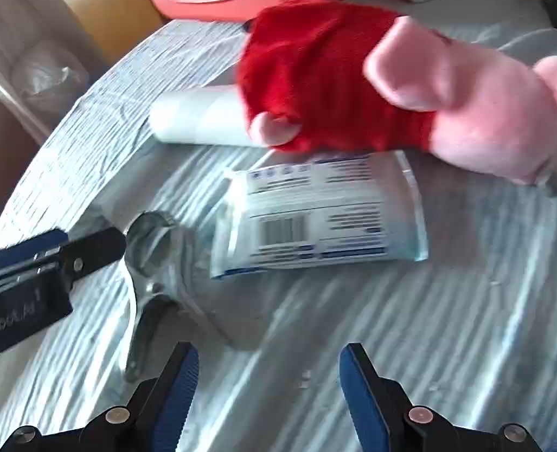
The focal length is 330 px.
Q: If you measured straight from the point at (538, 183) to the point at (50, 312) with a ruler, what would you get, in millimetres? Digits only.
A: 253
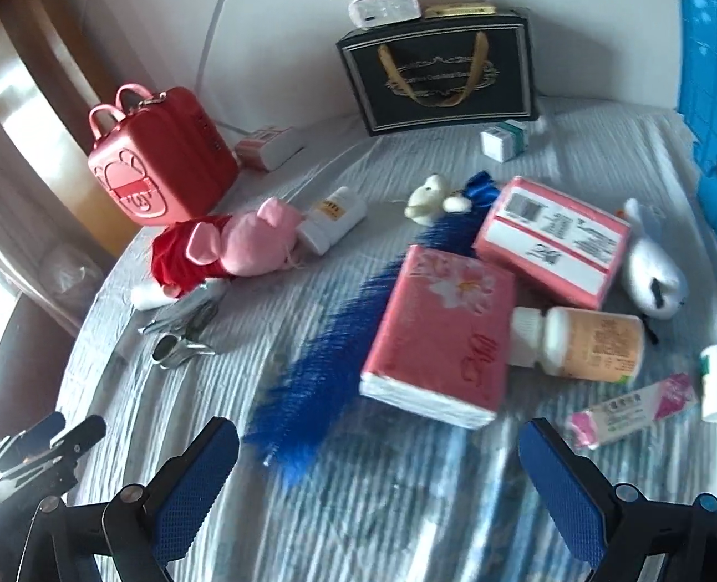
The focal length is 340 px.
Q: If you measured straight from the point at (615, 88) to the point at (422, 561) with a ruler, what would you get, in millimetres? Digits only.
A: 767
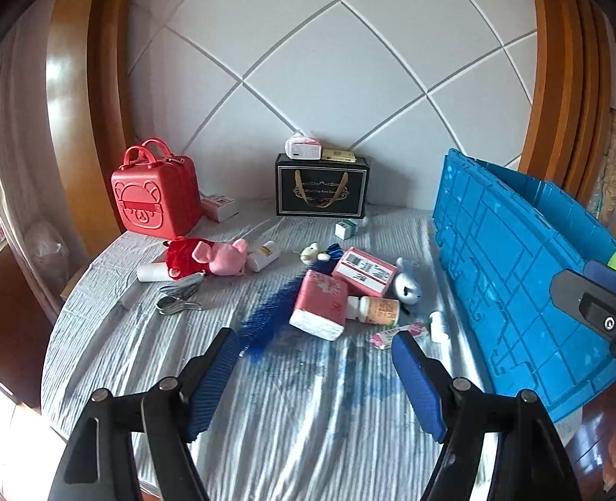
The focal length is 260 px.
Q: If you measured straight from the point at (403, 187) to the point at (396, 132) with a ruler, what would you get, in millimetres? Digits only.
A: 207
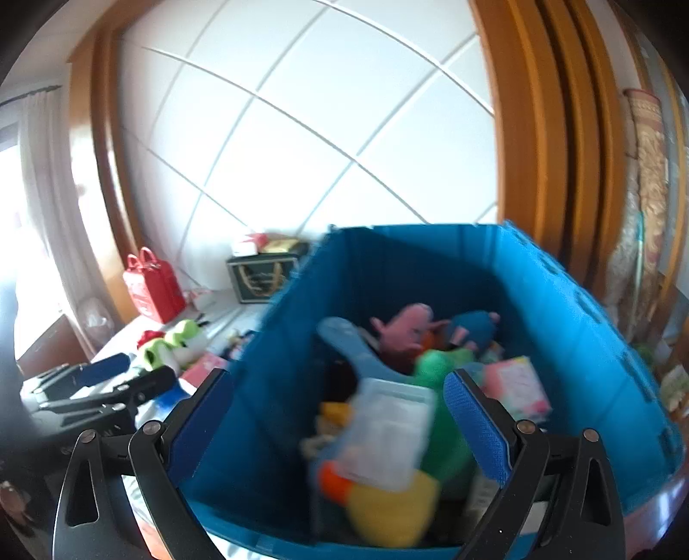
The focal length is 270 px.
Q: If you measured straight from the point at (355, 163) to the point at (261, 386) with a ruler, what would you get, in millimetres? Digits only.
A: 722
